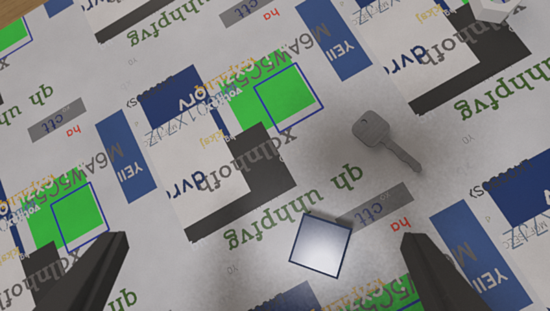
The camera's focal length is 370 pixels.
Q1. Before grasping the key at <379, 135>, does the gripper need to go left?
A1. no

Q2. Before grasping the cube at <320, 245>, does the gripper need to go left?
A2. no

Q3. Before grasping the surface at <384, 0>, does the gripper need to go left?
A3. no

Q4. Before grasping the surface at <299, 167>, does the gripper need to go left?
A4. no

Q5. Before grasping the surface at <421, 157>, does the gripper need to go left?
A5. no

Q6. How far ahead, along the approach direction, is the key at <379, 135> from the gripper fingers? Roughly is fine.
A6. About 13 cm along the axis.

